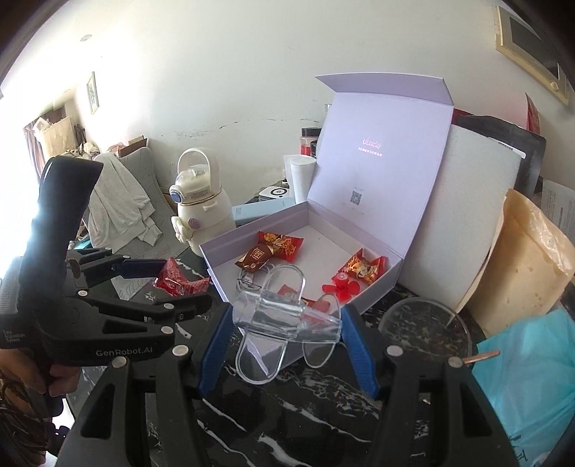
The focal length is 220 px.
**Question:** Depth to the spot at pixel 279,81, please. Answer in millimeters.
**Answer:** 465 millimeters

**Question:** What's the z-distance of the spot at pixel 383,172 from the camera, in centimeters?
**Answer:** 27.8 centimeters

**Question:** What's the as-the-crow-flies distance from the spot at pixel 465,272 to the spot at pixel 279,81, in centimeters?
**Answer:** 59.5 centimeters

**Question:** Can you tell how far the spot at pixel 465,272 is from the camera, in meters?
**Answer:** 0.220 meters

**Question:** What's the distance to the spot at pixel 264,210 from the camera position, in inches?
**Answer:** 18.1 inches

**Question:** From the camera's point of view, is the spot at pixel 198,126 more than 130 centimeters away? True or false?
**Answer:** false

